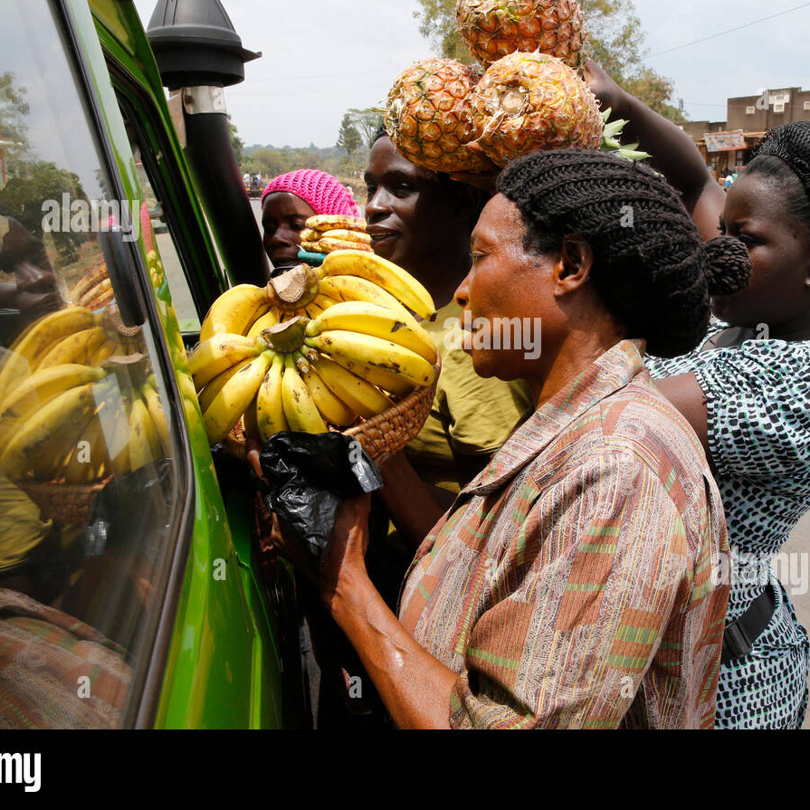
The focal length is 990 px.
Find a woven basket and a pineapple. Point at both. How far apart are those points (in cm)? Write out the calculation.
Woven basket: at (396, 422), depth ≈ 117.8 cm
Pineapple: at (532, 109), depth ≈ 119.1 cm
Difference in the image plane ≈ 41.0 cm
Depth difference = 119.1 − 117.8 = 1.3 cm
Distance = √(difference in the image plane² + depth difference²) = √(41.0² + 1.3²) = 41.0 cm
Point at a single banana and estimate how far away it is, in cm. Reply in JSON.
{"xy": [375, 353], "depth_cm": 115.9}
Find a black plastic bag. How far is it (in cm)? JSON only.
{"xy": [314, 483], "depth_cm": 109.6}
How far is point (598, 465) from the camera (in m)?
0.873
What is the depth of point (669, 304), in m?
1.010
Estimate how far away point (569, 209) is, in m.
0.992
